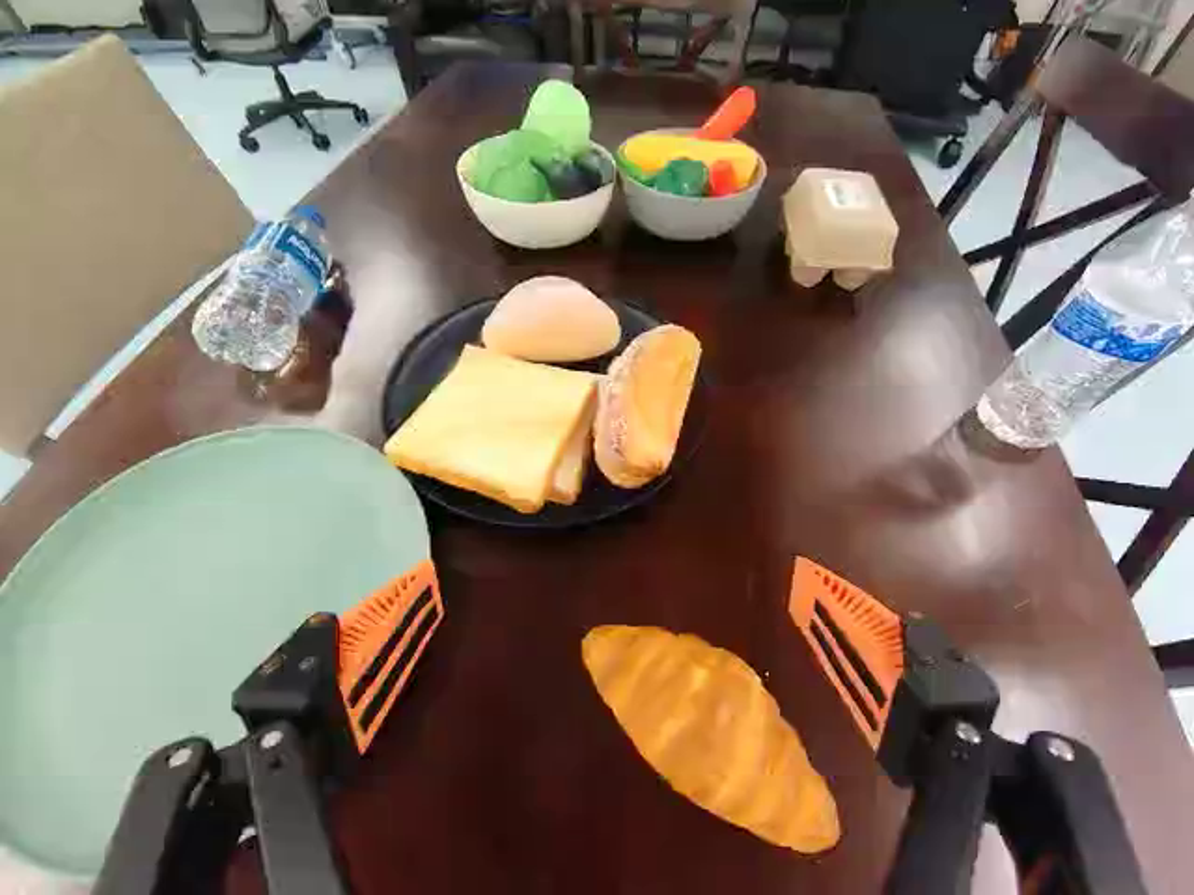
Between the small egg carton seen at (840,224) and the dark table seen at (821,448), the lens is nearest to the dark table.
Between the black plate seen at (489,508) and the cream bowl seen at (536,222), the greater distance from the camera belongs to the cream bowl.
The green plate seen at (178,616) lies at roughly 25.9 cm from the camera.
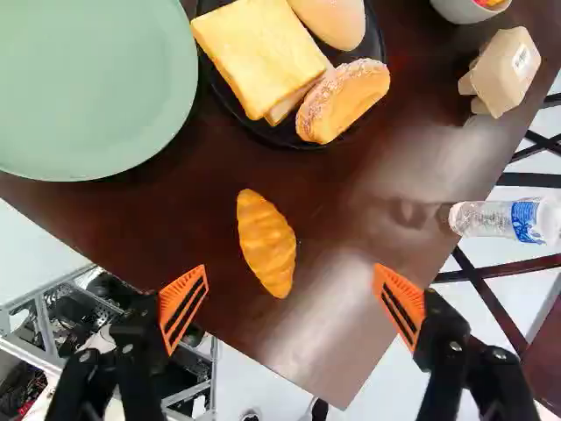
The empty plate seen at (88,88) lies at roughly 21.2 cm from the camera.
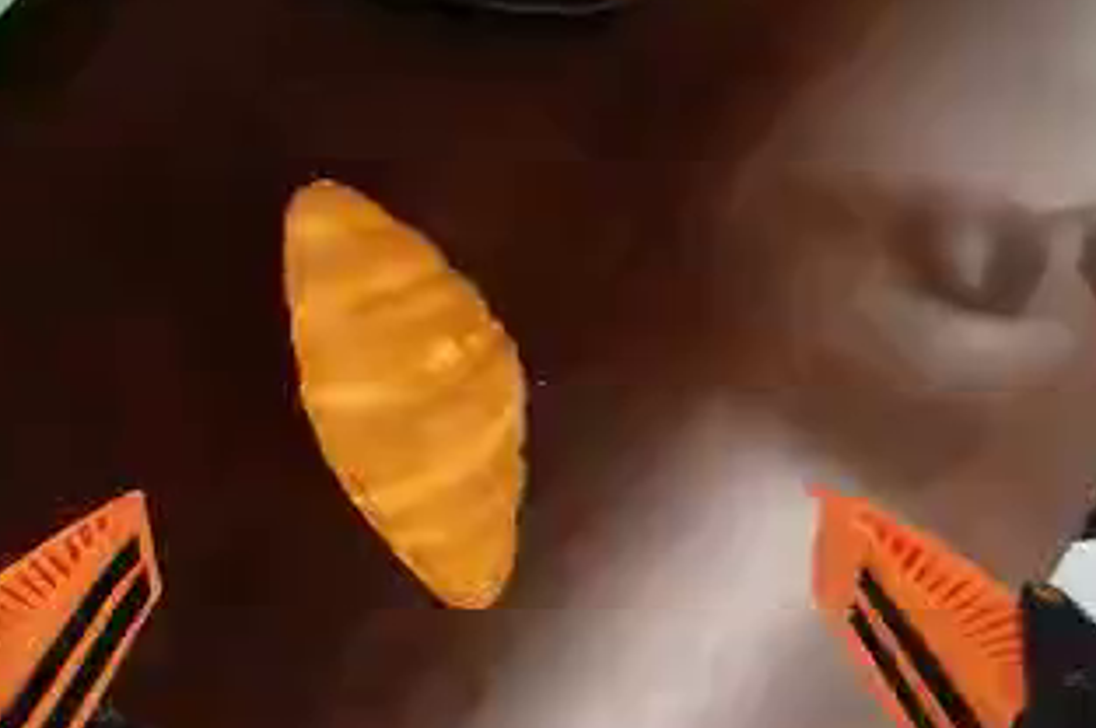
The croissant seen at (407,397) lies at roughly 24.2 cm from the camera.
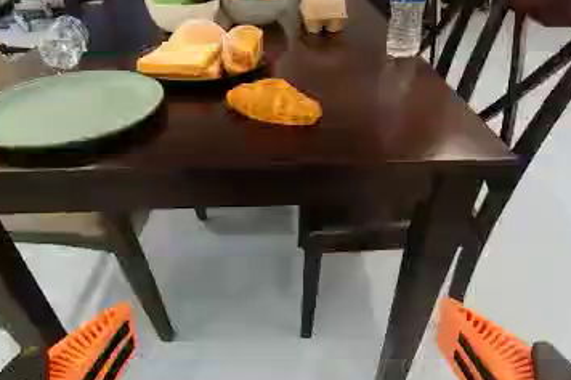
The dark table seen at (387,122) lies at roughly 52.3 cm from the camera.
